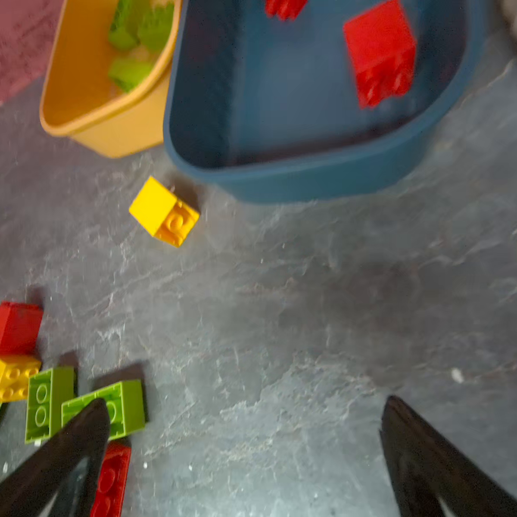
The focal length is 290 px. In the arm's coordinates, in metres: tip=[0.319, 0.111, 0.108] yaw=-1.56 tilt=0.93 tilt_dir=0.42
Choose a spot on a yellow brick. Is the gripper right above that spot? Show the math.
Yellow brick: pixel (163, 214)
Spot straight below the gripper: (311, 395)
Offset right in the picture: about -0.089 m
Offset up in the picture: about 0.114 m
Picture right, in the arm's axes = (cos(yaw), sin(yaw)) = (cos(-1.56), sin(-1.56)) = (0.011, -1.000)
Picture up, in the arm's axes = (-sin(yaw), cos(yaw)) = (1.000, 0.011)
Move = offset right * picture right + offset up * picture up = -0.089 * (0.011, -1.000) + 0.114 * (1.000, 0.011) = (0.113, 0.090) m
Goal = tip + move = (0.319, 0.111) + (0.113, 0.090) = (0.432, 0.201) m
Length of the move = sqrt(0.113^2 + 0.090^2) = 0.144 m
Lined up (within 0.02 m)? 0.144 >= 0.02, so no
